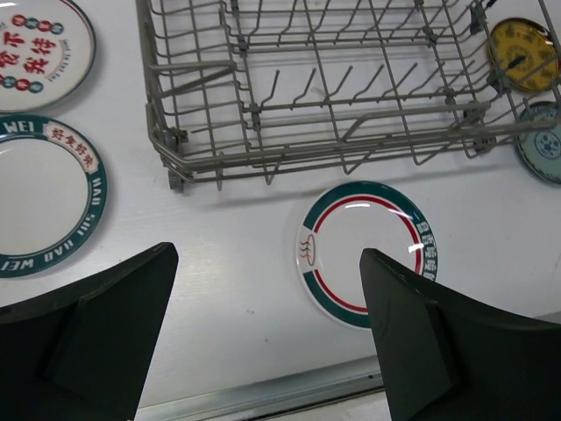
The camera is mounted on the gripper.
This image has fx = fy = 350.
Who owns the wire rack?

The photo can't show who owns the rack, so I can't tell.

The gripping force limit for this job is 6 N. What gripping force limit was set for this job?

6 N

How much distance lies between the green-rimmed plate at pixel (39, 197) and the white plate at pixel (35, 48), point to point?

Approximately 21.0 cm.

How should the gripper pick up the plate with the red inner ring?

Grip it gently by the rim and keep it level while lifting.

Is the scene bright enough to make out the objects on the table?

Yes, it's lit well enough

